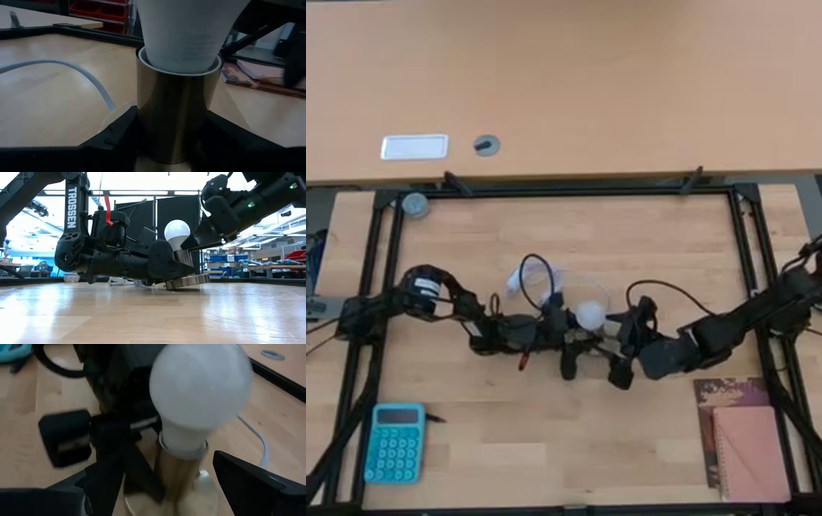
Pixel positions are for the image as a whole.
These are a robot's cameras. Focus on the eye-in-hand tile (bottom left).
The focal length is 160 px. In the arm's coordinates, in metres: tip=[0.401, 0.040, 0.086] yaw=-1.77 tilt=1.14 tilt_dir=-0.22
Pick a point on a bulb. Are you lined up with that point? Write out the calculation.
Bulb: pixel (200, 387)
Where the gripper would land if lowered straight down: (159, 500)
Offset right in the picture: about 0.009 m
Offset up in the picture: about 0.004 m
Picture right, in the arm's axes = (cos(yaw), sin(yaw)) = (cos(-1.77), sin(-1.77)) = (-0.198, -0.980)
Picture up, in the arm's axes = (-sin(yaw), cos(yaw)) = (0.980, -0.198)
Move = offset right * picture right + offset up * picture up = 0.009 * (-0.198, -0.980) + 0.004 * (0.980, -0.198) = (0.002, -0.010) m
New position = tip + move = (0.401, 0.040) + (0.002, -0.010) = (0.403, 0.030) m
Length of the move = sqrt(0.002^2 + (-0.010)^2) = 0.010 m
Lined up (within 0.02 m)? 0.010 < 0.02, so yes
